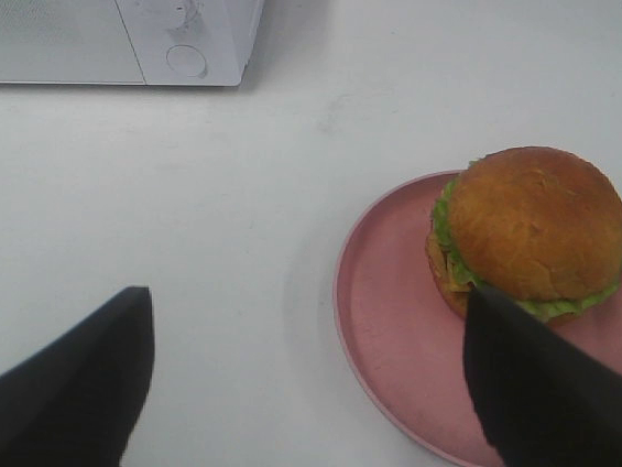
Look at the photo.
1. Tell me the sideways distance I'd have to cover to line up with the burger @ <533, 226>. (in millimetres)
Something like 125 millimetres to the right.
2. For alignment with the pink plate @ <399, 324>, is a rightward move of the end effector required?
Yep
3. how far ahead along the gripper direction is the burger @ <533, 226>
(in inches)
About 6.7 inches.
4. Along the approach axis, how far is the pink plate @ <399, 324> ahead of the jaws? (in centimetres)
21.1 centimetres or so.
